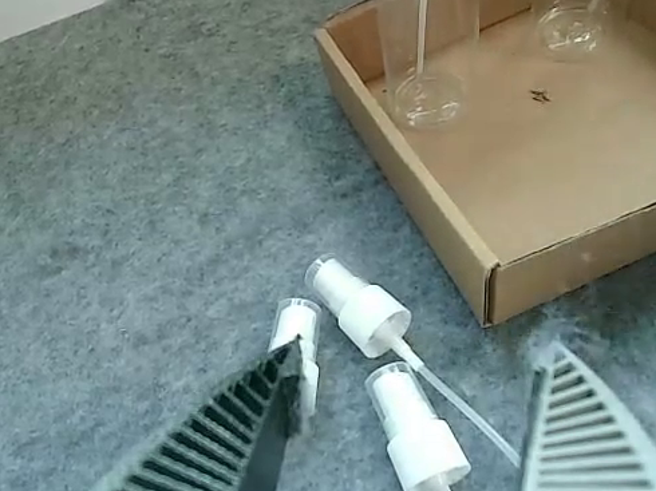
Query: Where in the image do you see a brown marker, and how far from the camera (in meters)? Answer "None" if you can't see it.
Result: None
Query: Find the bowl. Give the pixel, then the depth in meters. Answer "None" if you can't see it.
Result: None
